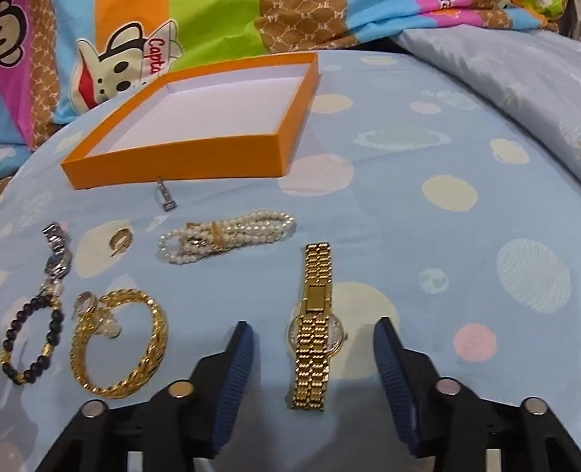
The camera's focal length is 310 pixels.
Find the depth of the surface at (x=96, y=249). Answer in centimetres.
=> 18.0
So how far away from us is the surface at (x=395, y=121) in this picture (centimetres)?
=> 23.1
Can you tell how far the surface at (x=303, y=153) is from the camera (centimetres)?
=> 21.2
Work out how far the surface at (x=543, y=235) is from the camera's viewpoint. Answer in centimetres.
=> 13.4
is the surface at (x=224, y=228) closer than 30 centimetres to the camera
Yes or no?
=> Yes
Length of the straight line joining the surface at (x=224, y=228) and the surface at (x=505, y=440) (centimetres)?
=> 14.8
